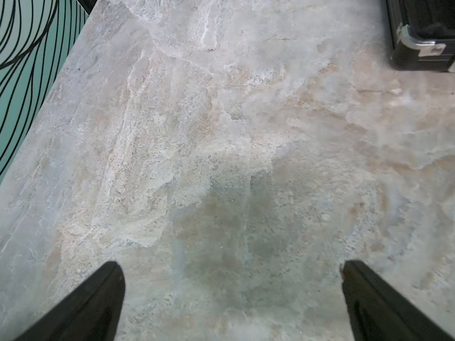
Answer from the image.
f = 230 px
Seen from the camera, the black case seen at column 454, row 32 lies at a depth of 0.168 metres.
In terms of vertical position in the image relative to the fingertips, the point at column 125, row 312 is further down.
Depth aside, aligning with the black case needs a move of 0.164 metres right and 0.080 metres up.
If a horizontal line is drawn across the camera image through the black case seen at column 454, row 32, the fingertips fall below it.
